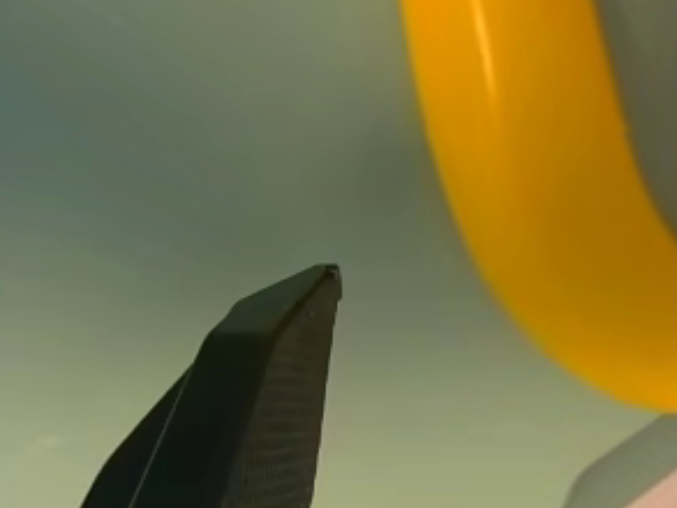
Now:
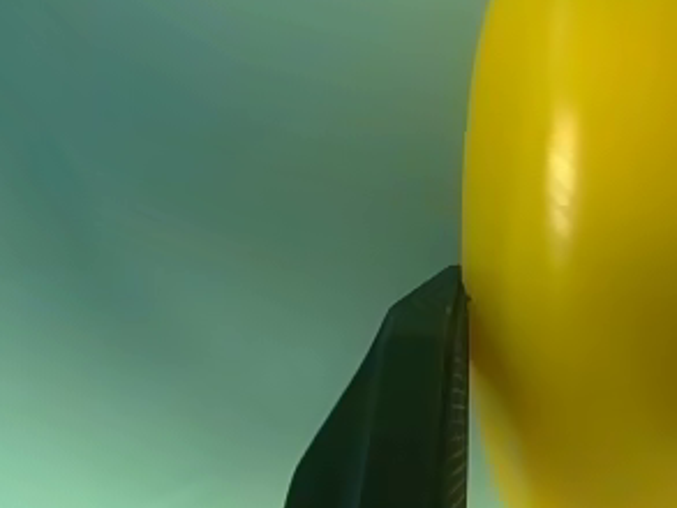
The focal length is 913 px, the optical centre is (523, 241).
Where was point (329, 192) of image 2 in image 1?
[141, 185]
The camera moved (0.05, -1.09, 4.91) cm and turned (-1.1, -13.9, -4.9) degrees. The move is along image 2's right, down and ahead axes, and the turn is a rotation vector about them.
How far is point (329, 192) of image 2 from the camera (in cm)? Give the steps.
Same point in image 1: (141, 185)
Lens distortion: small
Without the rotation = (141, 185) rotated by (1.1, 13.9, 4.9) degrees = (387, 150)
Disparity in x = 387 - 329 = 58 px
Pixels from centre = 387 - 523 = -136 px
Depth = (focal length · move right - pixels from centre · move ahead) / disparity = (913 · 0.05 - (-136) · 4.91) / 58 = (45.65 - (-667.76)) / 58 = 713.41 / 58 = 12.3 cm
